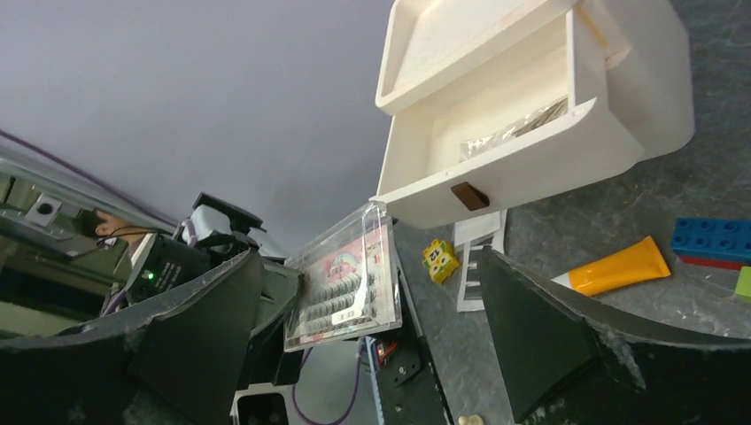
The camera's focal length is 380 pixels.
Operator: If the gripper visits the orange tube at [634, 266] and then comes home, is the outward part of the trip rightward as seen from the wrist camera?
(1) no
(2) yes
Robot: 2
Operator: With pixel x growing to the right, is the orange tube at [634, 266]'s x-coordinate smaller or larger than the gripper's in the camera image?
(1) larger
(2) smaller
Robot: 1
